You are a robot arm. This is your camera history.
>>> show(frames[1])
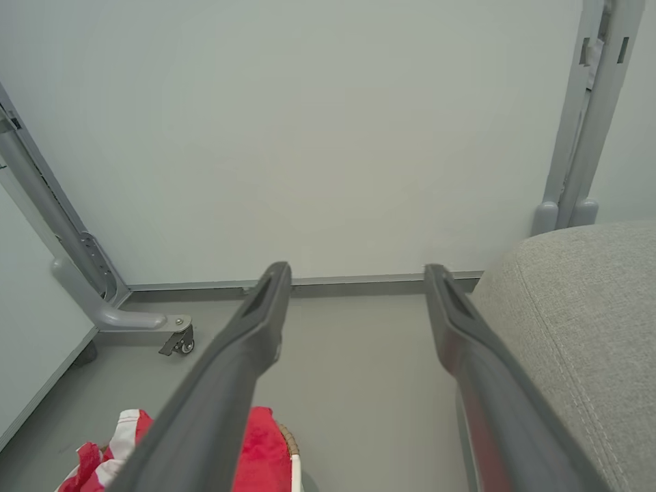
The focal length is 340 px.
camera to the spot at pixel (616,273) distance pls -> 10.6 in.
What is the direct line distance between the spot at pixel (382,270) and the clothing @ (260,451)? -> 16.7 in.
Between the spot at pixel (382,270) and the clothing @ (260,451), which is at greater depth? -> The spot at pixel (382,270).
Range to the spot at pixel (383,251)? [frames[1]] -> 27.2 in.
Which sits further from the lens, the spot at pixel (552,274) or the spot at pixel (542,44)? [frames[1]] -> The spot at pixel (542,44).
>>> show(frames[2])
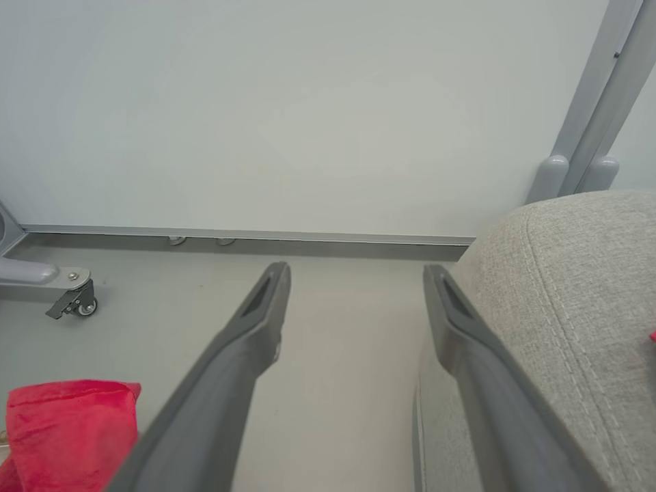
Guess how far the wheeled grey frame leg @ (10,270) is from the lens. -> 21.6 in.
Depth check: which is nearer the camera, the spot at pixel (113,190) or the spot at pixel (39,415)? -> The spot at pixel (39,415).
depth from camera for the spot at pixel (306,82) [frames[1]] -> 20.6 in.
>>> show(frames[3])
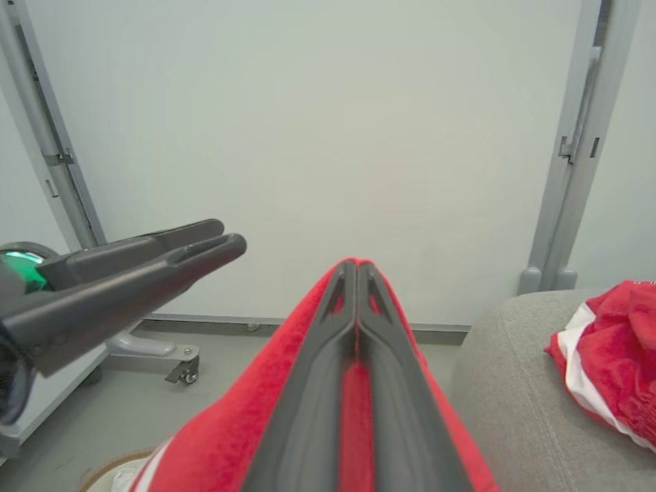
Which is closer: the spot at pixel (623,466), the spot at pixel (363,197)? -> The spot at pixel (623,466).
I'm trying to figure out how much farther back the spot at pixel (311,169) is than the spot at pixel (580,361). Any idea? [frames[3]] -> 15.1 in.
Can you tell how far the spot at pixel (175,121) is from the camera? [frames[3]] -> 25.4 in.
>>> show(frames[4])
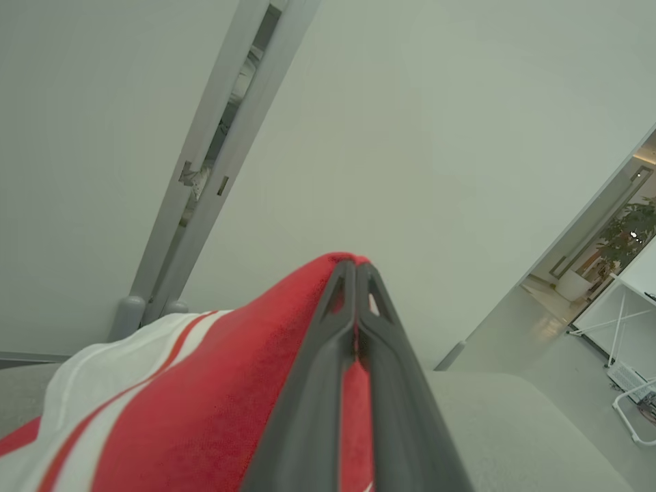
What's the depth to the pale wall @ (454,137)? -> 25.6 in.
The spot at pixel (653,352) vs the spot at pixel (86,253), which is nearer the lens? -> The spot at pixel (86,253).
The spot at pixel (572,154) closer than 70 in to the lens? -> Yes.
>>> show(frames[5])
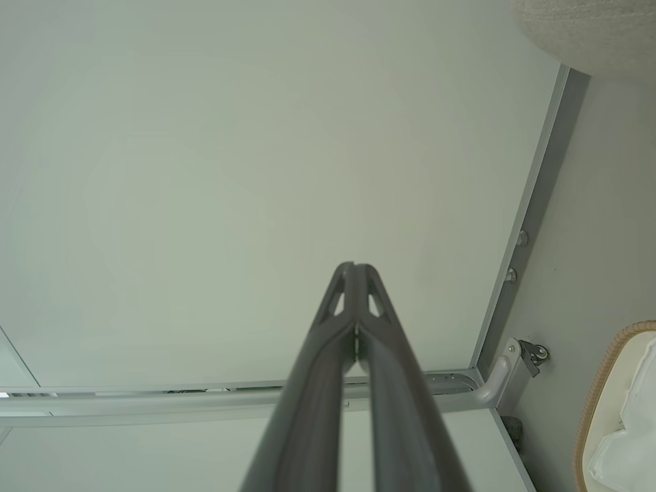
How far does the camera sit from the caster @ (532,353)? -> 26.7 in.
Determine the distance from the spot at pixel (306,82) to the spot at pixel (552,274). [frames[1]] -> 17.1 in.
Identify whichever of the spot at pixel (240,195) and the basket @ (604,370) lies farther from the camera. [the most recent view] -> The spot at pixel (240,195).
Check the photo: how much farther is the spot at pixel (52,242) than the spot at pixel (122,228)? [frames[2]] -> 3.9 in.
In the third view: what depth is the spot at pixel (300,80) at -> 22.7 in.
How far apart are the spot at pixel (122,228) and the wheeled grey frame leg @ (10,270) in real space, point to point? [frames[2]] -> 6.9 in.
